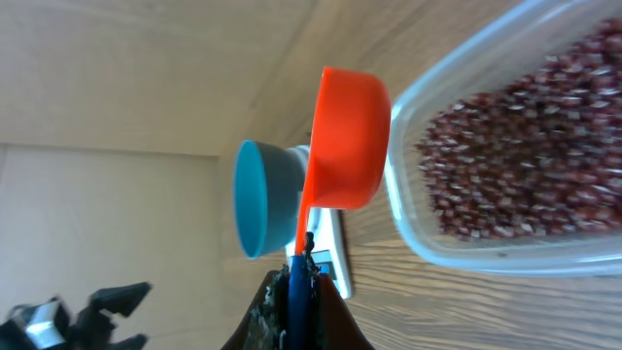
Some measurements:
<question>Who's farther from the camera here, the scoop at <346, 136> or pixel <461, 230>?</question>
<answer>pixel <461, 230></answer>
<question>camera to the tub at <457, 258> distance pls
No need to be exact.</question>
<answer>approximately 17 cm</answer>
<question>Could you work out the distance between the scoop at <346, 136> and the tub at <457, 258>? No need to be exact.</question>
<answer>approximately 11 cm</answer>
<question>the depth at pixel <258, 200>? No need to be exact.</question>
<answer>approximately 52 cm</answer>
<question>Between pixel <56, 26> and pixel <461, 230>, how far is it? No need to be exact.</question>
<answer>approximately 63 cm</answer>
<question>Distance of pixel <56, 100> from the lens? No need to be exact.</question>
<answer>approximately 70 cm</answer>
